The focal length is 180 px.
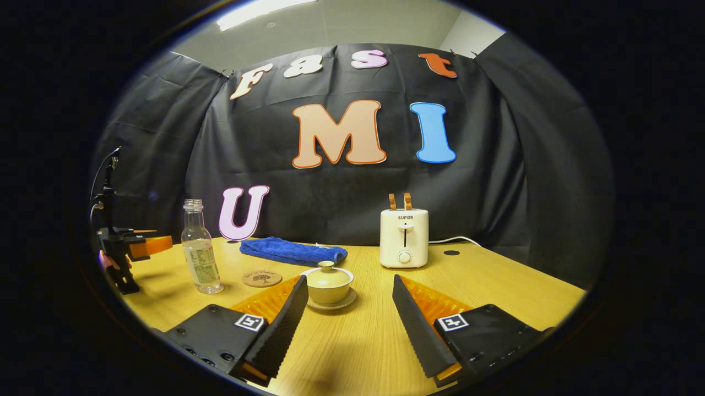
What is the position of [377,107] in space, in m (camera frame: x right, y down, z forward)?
(0.104, -0.466, 0.664)

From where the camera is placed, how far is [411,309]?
3.64 inches

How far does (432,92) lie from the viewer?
0.633m

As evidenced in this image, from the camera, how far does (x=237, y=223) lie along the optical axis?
73.7 cm

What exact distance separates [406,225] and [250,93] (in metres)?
1.135

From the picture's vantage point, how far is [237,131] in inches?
29.19

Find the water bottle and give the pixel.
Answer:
(200, 253)

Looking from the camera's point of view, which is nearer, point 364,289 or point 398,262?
point 364,289

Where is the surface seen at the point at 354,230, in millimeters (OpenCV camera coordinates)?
(4, 134, 728)

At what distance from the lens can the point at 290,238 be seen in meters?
0.759

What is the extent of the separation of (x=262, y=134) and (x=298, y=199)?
1.357ft

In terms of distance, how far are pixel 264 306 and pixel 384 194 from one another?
64.7 centimetres

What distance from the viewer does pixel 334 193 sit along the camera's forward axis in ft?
2.359

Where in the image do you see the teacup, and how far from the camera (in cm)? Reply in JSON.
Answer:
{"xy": [329, 286], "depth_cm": 23.3}

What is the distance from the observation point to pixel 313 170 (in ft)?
2.353

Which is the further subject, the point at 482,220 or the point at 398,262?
the point at 482,220

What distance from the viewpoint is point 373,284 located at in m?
0.354

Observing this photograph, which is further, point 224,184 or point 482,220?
point 224,184

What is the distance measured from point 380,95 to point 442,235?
73.7 cm
